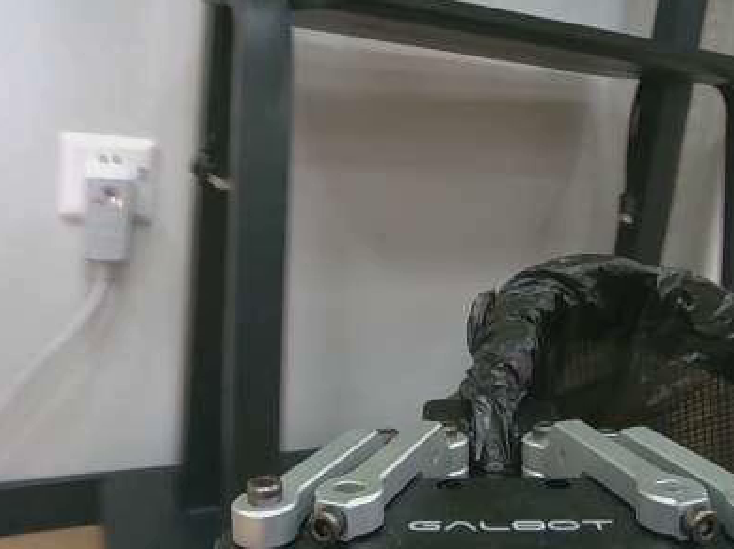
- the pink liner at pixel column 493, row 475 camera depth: not in frame
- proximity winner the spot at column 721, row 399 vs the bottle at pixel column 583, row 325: bottle not visible
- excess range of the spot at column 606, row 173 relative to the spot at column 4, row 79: 25.9 centimetres
